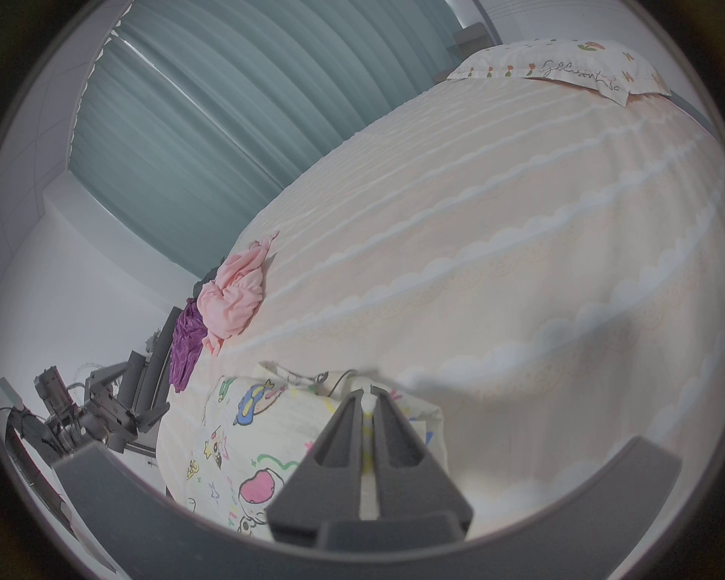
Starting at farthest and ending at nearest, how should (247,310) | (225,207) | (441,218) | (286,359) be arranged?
(225,207) > (247,310) > (286,359) > (441,218)

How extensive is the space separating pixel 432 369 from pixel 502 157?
0.233 m

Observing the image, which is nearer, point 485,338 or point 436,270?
point 485,338

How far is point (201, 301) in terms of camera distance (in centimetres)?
32.8

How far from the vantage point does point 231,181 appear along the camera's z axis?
3.995 ft

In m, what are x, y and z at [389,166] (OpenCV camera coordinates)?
(0.049, -0.224, 0.315)

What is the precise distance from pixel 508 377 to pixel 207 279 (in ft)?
2.330

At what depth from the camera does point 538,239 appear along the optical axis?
4.13 inches

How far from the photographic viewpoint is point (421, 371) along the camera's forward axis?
0.114m

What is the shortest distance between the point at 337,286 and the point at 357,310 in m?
0.048

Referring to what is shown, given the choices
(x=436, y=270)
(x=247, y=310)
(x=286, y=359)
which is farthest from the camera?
(x=247, y=310)

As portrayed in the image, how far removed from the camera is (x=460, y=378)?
99mm

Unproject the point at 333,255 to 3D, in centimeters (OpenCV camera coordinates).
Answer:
(-3.7, -4.6, 25.1)

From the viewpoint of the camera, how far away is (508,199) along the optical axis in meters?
0.135

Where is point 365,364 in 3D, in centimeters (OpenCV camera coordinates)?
(0.2, 5.5, 14.0)

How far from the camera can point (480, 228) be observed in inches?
5.51

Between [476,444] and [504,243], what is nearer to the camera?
[476,444]

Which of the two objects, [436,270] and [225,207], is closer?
[436,270]

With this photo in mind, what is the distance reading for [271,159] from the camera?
115.2cm

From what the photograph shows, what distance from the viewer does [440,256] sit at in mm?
151

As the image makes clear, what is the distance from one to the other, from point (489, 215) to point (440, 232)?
45 mm

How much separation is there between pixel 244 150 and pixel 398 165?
1415mm

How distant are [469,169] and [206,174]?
5.929ft
